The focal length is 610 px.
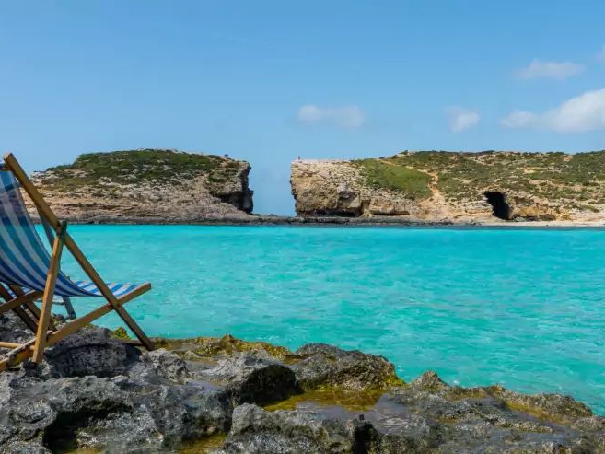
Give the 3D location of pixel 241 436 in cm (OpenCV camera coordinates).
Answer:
(-30, 107, 315)

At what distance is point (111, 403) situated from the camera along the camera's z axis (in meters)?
3.39

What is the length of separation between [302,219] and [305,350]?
144ft

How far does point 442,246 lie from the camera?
81.7 ft

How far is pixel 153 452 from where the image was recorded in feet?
10.0

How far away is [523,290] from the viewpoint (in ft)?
38.9

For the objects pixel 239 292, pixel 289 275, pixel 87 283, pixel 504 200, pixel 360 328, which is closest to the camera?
pixel 87 283

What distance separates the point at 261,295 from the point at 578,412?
8.12 metres

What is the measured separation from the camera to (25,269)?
155 inches

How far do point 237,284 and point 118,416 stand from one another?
397 inches

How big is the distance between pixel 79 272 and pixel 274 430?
467 inches

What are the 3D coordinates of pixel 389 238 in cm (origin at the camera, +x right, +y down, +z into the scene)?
(444, 61, 3076)

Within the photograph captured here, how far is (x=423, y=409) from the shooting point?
390 centimetres

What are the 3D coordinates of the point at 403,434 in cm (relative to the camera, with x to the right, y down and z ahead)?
(57, 117, 338)

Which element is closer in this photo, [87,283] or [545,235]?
[87,283]

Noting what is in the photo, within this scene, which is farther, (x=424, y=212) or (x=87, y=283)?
(x=424, y=212)

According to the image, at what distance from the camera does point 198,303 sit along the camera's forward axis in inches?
427

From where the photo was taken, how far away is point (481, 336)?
775 centimetres

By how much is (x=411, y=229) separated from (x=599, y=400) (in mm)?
36005

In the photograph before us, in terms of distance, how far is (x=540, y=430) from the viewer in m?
3.60

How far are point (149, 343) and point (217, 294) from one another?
7064 mm

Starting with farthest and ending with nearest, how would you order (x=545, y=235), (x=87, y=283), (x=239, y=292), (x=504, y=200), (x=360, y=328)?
(x=504, y=200) > (x=545, y=235) > (x=239, y=292) > (x=360, y=328) > (x=87, y=283)
